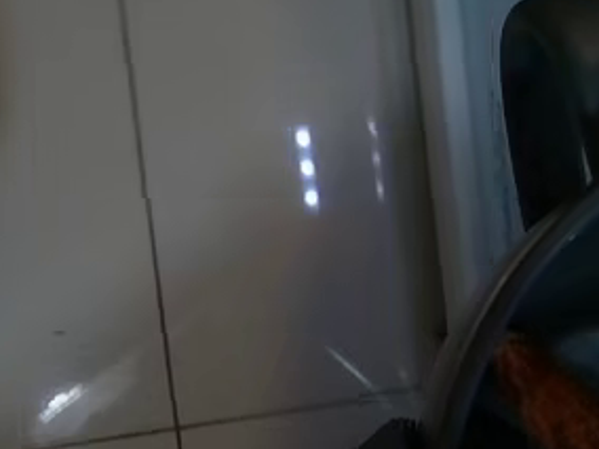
**Question:** Is pixel (x=199, y=51) more in the foreground than pixel (x=583, y=357)? (yes/no)
**Answer:** no

**Question:** How far from the camera would you say pixel (x=427, y=133) is?
**Answer:** 71.2 centimeters

**Question:** Tell me how far it is between pixel (x=427, y=133) and pixel (x=583, y=357).
**Answer:** 58.1 centimeters

**Question:** What is the true 3D distance from pixel (x=199, y=51) to pixel (x=292, y=119)?
**Answer:** 9.2 centimeters

**Question:** the depth at pixel (x=245, y=424)?
**Answer:** 71.9 centimeters

**Question:** Please verify whether the lens is less than 38 centimeters from pixel (x=380, y=291). (yes/no)
**Answer:** no

**Question:** Give the 3D distance separating pixel (x=380, y=291) and pixel (x=245, y=424).
**Answer:** 16.2 centimeters

**Question:** What's the range from the camera to pixel (x=479, y=104)?
**Answer:** 65.4 centimeters

